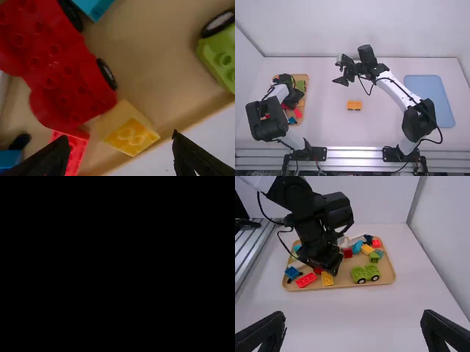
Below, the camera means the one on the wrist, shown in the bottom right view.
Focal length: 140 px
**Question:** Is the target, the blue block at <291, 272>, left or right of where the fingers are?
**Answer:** Left.

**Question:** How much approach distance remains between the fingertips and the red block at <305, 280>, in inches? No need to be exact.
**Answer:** About 13 inches.

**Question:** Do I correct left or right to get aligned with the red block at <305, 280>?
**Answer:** Left.

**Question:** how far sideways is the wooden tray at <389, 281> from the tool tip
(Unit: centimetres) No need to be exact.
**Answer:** Right 12 centimetres.

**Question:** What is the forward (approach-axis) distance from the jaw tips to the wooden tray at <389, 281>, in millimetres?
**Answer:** About 350 millimetres.

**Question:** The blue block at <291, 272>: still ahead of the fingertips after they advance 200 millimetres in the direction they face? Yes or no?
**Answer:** Yes.

